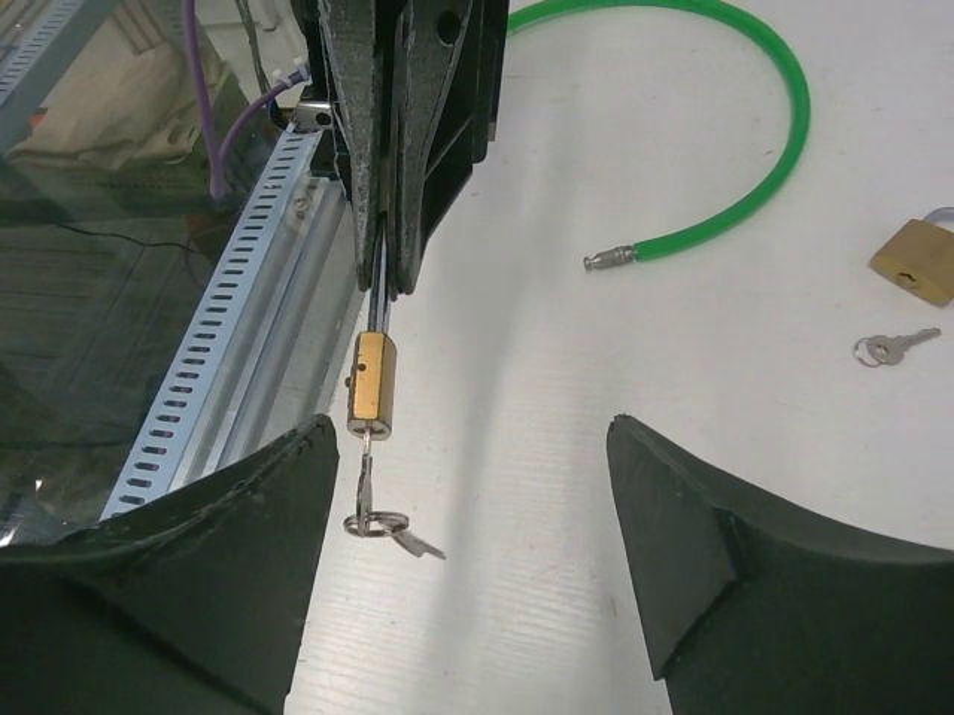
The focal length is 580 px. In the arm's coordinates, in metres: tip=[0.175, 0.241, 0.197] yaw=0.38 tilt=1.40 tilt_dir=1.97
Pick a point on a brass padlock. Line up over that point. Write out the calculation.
Brass padlock: at (915, 259)
Going straight down, the gripper lands at: (522, 562)
Error right in the image ≈ 0.243 m
Error up in the image ≈ 0.164 m
Image right, in the arm's axes = (cos(yaw), sin(yaw)) = (cos(0.38), sin(0.38)) = (0.929, 0.371)
Image up, in the arm's axes = (-sin(yaw), cos(yaw)) = (-0.371, 0.929)
Move = error right × image right + error up × image up = 0.243 × (0.929, 0.371) + 0.164 × (-0.371, 0.929) = (0.165, 0.243) m
Goal = tip + move = (0.175, 0.241) + (0.165, 0.243) = (0.340, 0.484) m
Distance to move = √(0.165² + 0.243²) = 0.294 m
Lined up already (within 0.02 m)? 0.294 ≥ 0.02, so no
